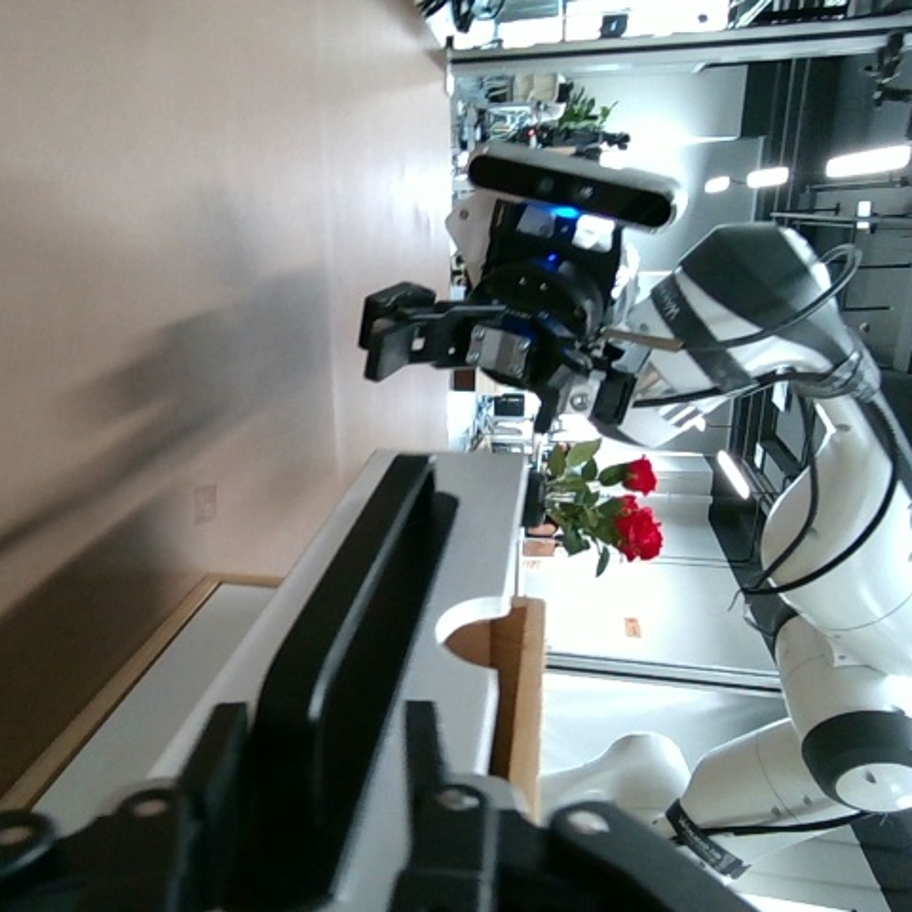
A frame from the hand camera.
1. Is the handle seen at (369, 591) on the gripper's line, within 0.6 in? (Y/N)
N
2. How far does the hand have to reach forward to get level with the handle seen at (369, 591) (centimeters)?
Estimated 3.7 cm.
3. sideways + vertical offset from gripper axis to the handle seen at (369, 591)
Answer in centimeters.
It's 0.9 cm to the right and 2.5 cm up in the gripper's frame.
